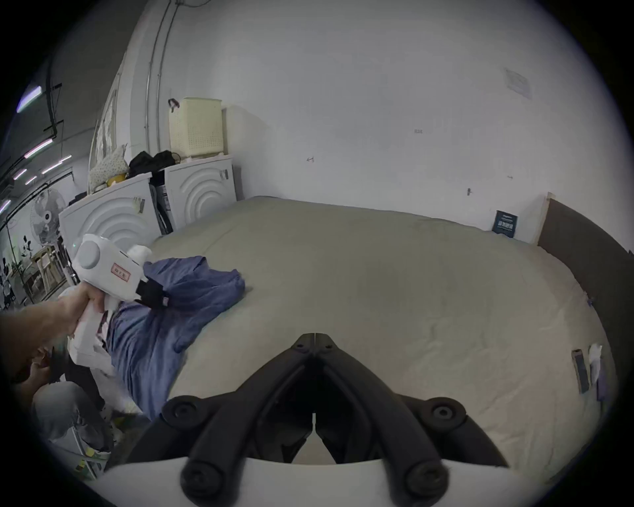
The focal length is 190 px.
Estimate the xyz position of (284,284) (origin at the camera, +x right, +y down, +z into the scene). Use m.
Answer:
(-0.076, 0.071, 0.432)

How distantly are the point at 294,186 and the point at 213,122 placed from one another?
0.838 meters

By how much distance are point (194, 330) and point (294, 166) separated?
1139 mm

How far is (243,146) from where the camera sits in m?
1.230

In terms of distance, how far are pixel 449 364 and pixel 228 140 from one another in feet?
5.864

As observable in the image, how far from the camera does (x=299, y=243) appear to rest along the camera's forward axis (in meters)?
0.616

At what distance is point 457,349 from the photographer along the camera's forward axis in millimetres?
248

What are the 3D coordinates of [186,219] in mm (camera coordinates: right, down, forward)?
(-798, -210, 952)

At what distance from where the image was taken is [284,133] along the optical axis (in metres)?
1.074

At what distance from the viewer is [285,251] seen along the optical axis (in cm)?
57.0

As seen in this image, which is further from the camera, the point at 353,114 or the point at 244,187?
the point at 244,187

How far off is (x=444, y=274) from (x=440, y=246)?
0.633 feet

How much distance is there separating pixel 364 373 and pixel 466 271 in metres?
0.571

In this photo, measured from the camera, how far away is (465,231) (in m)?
0.731

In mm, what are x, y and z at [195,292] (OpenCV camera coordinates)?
(-295, 93, 388)

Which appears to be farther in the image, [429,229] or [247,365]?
[429,229]

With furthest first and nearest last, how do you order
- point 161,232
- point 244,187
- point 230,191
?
point 244,187
point 230,191
point 161,232

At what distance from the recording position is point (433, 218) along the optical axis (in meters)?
0.864

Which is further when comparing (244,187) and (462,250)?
(244,187)

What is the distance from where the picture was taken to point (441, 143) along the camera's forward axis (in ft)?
2.452

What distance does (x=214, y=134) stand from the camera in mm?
1098

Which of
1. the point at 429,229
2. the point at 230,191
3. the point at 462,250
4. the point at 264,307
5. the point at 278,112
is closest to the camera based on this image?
the point at 264,307

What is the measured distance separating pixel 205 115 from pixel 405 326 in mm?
1644
